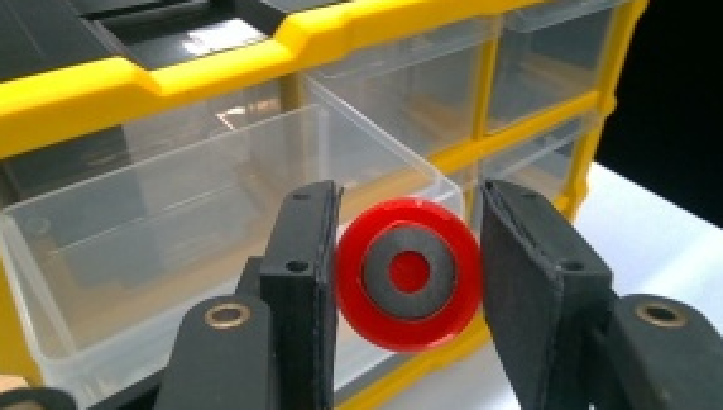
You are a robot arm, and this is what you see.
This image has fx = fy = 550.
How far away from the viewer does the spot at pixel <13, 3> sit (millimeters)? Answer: Estimated at 233 mm.
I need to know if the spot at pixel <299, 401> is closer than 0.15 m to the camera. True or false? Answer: True
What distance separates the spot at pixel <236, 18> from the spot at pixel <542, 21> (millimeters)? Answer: It's about 160 mm.
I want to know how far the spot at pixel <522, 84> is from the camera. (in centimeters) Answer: Estimated at 33.5 cm.
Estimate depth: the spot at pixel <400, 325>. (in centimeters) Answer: Looks like 9.7 cm.
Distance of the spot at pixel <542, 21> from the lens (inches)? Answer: It's roughly 11.5 in from the lens.
